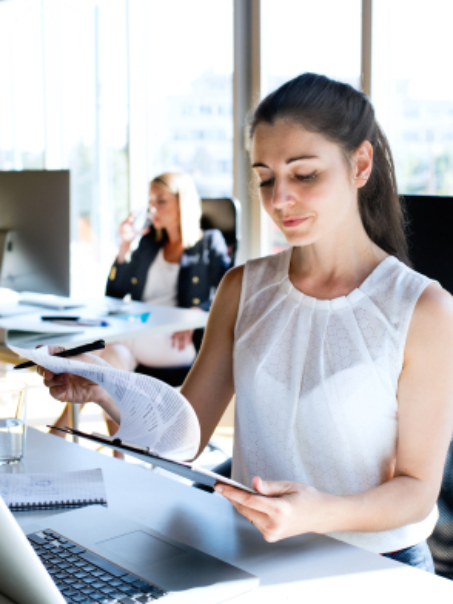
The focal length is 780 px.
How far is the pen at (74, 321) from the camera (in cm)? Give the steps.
Opposite edges: (41, 318), (108, 323)
Physical size across the view ≈ 22.7 cm
Size in the image = √((108 − 41)² + (323 − 318)²) = 67 px
Depth = focal length × physical size ÷ size in the image = 780 × 22.7 ÷ 67 = 264.3 cm
